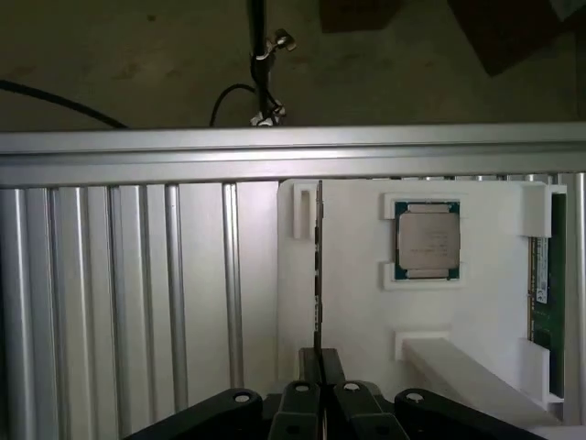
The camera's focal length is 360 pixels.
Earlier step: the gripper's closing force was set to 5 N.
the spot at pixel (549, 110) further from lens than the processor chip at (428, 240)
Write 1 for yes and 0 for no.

1

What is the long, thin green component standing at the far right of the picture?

A memory module (RAM stick)

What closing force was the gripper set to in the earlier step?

5 N

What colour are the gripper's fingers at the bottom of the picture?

Black

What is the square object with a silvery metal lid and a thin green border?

A computer processor (CPU)

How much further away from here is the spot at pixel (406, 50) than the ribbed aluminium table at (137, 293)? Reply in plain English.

Roughly 0.890 m.

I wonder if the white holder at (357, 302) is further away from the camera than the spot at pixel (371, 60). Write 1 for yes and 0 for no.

0

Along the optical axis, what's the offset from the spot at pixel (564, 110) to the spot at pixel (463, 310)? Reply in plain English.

About -0.915 m.

